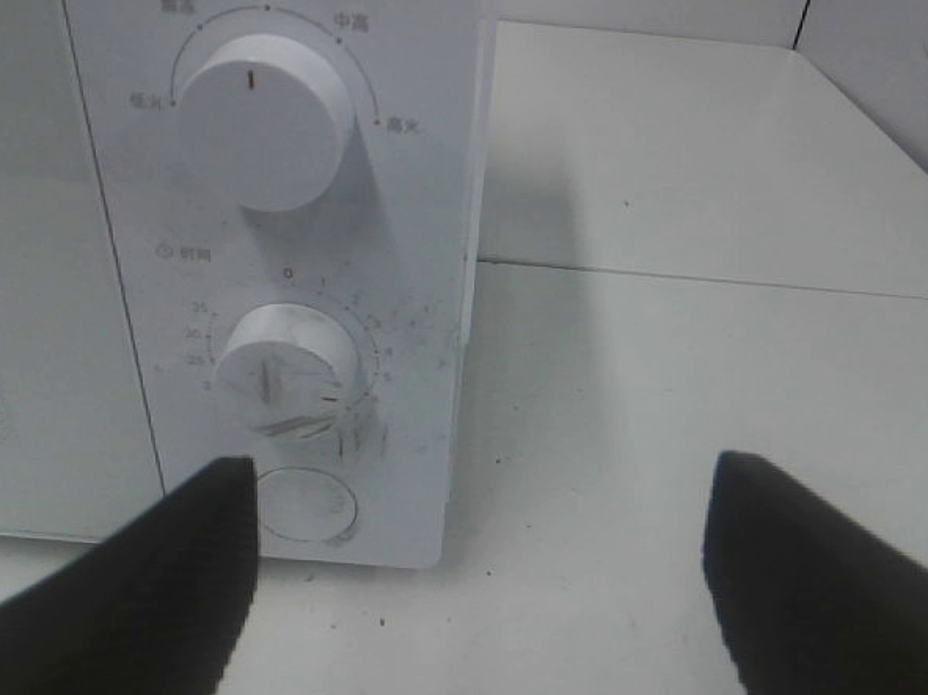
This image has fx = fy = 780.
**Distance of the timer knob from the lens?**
That's 210 mm.

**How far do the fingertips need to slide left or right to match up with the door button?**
Close to 57 mm left.

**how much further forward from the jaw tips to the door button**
The door button is 121 mm ahead.

